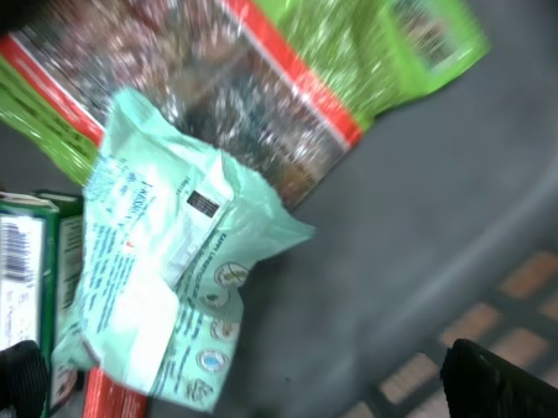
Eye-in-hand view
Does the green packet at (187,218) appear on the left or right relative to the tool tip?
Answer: left
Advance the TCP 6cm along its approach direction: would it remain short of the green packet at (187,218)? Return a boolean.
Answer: false
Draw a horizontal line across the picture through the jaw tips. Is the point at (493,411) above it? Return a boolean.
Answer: false
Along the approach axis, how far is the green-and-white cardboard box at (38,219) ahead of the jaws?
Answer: 6.7cm
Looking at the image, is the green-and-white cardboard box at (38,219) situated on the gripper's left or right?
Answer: left
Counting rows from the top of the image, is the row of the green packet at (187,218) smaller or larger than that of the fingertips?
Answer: smaller
